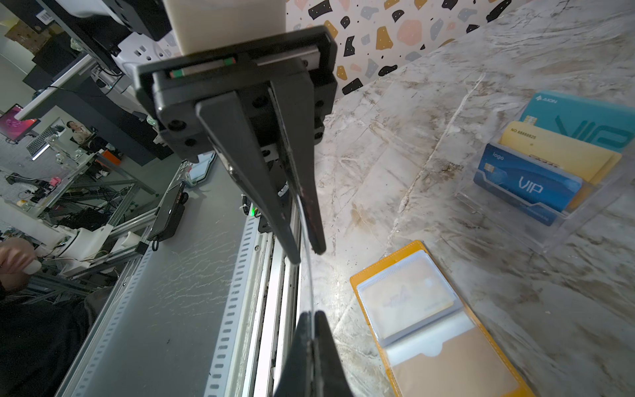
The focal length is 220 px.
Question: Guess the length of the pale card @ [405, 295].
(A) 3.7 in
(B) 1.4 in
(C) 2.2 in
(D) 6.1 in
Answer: A

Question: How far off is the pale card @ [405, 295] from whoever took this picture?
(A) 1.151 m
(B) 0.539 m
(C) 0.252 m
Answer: C

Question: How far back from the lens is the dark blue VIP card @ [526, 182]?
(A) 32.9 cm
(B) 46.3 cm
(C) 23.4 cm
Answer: C

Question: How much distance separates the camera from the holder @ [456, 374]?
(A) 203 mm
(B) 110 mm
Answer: A

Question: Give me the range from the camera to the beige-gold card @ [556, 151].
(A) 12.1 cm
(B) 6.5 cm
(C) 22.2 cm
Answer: C

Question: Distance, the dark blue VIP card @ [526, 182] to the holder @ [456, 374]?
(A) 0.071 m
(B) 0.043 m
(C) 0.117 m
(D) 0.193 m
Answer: D

